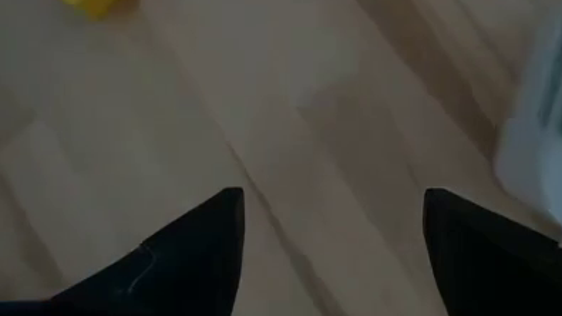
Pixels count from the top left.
Input: what's the real distance point 189,40 to point 69,81
Measure in cm. A rough figure will do. Say it as you would aloud.
Output: eight centimetres
Input: the depth at point 441,26 (cm)? A rough figure will do. Say it as you would aloud.
Output: twenty-seven centimetres
Input: Estimate the distance between the camera and point 189,40. Measure in cm. A rough figure will do. Say it as you would aloud.
Output: twenty-eight centimetres
Input: What's the depth of point 98,187 in this frame (cm)? A rough figure will do. Say it as you would aloud.
Output: twenty-nine centimetres
Input: Give me the direct distance from point 253,188 to point 363,140. Measure in cm. A rough figure will do. Say it as you would aloud.
Output: seven centimetres
Input: Tell me how far it is between point 441,26 and point 441,60. Measure in cm. A rough figure will do. Say it as you would aloud.
Output: two centimetres
Input: distance from camera to point 441,60 (cm)? A rough figure will do. Say it as you would aloud.
Output: twenty-seven centimetres
